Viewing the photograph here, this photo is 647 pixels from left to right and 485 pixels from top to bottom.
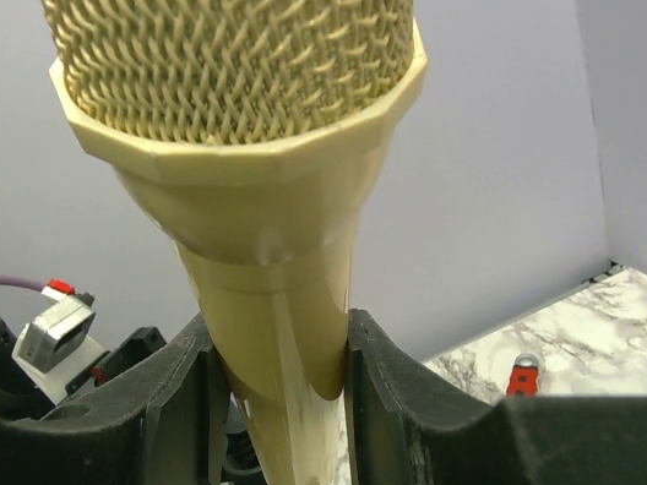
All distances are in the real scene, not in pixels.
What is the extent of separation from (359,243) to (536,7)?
0.41 metres

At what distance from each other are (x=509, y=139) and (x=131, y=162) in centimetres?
75.7

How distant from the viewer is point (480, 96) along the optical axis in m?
0.71

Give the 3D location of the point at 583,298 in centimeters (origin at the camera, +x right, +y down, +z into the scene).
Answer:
(42.6, 9.1, 79.3)

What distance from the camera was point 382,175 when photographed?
711 mm

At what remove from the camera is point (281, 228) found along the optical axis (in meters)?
0.08

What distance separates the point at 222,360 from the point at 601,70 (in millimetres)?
789

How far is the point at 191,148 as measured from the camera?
0.07 meters

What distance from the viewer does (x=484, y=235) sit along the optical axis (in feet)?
2.59

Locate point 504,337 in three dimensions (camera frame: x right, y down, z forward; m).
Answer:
(0.290, 0.153, 0.777)

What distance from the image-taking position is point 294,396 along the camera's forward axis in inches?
4.85

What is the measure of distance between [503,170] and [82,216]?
24.34 inches

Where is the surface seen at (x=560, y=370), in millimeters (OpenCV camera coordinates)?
(336, 182, 682)

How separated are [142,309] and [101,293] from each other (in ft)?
0.20

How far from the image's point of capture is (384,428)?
0.07 metres

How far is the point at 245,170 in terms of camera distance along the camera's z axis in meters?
0.07

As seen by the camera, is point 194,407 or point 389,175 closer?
point 194,407

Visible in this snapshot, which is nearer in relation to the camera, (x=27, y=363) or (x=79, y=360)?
(x=27, y=363)

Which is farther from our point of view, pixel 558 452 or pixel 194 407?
pixel 194 407

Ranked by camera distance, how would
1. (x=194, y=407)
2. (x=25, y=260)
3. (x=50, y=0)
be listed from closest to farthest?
(x=50, y=0)
(x=194, y=407)
(x=25, y=260)

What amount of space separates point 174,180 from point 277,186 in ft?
0.05

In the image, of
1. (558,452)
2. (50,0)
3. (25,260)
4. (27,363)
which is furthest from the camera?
(25,260)

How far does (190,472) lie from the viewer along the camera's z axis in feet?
0.30
